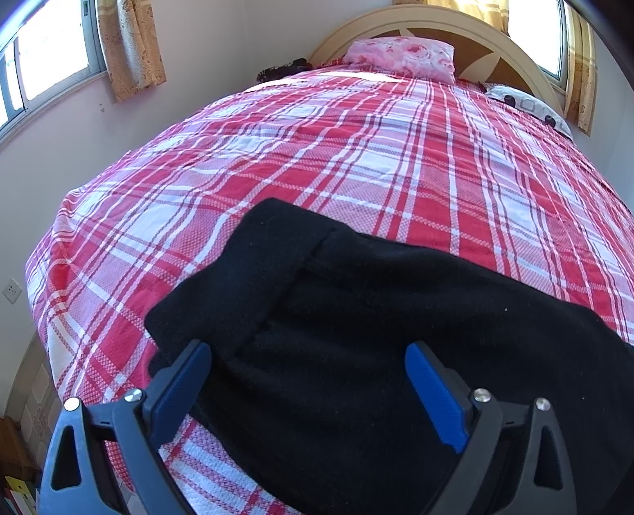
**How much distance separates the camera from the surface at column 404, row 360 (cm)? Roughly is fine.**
~10 centimetres.

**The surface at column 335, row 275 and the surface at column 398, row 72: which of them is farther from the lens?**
The surface at column 398, row 72.

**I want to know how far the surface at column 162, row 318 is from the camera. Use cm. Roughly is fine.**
~11 centimetres.

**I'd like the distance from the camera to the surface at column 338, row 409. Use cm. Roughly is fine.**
~9 centimetres.

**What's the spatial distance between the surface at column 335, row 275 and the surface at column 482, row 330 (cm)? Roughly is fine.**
~8 centimetres.

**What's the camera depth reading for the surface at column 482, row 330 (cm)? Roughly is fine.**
~10 centimetres.

